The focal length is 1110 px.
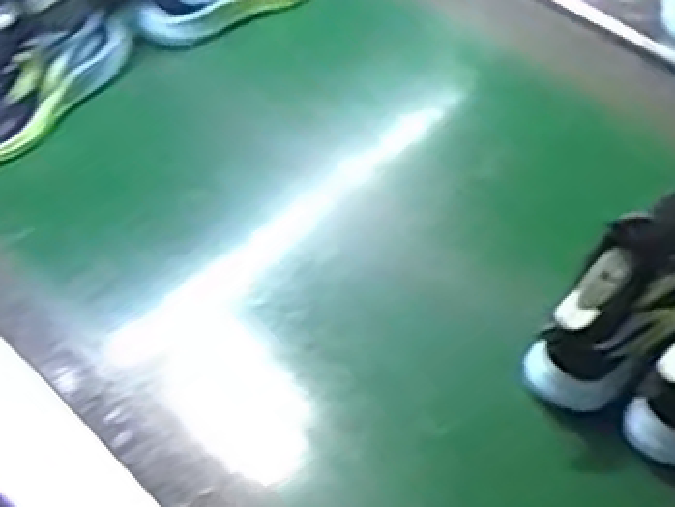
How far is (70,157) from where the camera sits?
136.6 cm

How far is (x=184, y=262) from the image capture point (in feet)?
4.235

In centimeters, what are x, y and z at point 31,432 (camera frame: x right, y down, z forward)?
(-35.6, 20.9, 130.5)

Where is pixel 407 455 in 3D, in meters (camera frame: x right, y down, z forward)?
(0.065, 0.189, 1.040)

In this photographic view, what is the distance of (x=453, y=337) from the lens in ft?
3.672

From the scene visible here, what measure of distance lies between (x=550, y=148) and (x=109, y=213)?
20.31 inches

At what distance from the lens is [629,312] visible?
3.307 feet

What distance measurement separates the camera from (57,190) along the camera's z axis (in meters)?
1.319

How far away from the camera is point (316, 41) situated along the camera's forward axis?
1469mm

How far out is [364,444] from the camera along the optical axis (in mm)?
1053

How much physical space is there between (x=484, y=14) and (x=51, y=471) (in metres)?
0.791

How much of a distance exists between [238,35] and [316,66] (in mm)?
110

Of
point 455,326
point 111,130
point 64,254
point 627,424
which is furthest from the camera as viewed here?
point 111,130

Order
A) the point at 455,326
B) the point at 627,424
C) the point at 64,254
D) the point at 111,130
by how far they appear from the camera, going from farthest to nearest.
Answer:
1. the point at 111,130
2. the point at 64,254
3. the point at 455,326
4. the point at 627,424

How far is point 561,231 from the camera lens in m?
1.199

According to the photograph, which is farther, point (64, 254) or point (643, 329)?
point (64, 254)

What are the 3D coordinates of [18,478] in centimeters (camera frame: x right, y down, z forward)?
(-37.5, 26.4, 131.5)

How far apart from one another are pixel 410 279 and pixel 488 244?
0.320ft

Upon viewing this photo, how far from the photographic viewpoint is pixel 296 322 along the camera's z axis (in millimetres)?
1124

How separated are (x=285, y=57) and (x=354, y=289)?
1.371 ft

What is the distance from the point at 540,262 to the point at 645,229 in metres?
0.184

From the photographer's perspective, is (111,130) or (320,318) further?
(111,130)

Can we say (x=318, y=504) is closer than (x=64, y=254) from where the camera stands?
Yes
